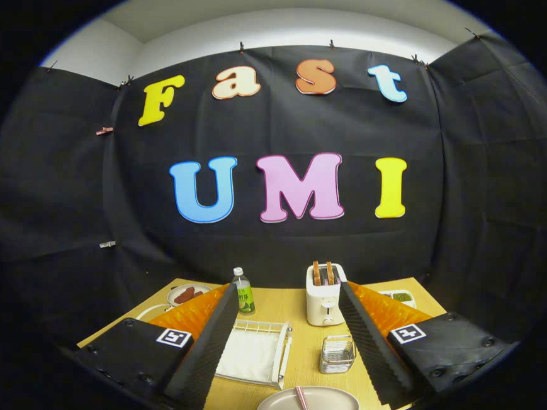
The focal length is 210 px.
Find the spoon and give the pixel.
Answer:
(302, 402)

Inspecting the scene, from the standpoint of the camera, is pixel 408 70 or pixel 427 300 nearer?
pixel 427 300

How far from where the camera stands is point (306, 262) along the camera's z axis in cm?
85.1

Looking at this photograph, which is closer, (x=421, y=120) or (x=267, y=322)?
(x=267, y=322)

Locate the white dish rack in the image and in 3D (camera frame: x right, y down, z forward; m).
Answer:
[255, 354], at (-0.060, 0.459, 0.409)

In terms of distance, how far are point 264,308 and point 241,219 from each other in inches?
16.50

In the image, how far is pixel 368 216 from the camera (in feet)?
2.668

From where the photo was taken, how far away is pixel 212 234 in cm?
87.6

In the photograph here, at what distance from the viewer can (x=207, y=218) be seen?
0.866 metres

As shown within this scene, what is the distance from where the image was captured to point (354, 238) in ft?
2.707

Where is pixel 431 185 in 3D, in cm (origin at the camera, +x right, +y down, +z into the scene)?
(75.1, -11.1, 77.1)

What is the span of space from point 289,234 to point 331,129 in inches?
21.35

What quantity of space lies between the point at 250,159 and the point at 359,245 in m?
0.628

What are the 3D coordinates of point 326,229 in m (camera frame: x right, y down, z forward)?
(0.218, 0.116, 0.831)

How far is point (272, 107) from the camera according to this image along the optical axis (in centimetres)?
80.0

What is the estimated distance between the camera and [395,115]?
2.478 ft

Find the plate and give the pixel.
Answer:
[335, 403]

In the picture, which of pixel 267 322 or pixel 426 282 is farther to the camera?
pixel 426 282

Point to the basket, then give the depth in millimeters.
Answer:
[336,354], 361 millimeters

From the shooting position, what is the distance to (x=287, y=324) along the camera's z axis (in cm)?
45.8

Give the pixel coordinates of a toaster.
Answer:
(324,297)

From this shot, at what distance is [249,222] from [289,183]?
0.809 ft

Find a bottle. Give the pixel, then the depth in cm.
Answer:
(243,292), 59.5 cm
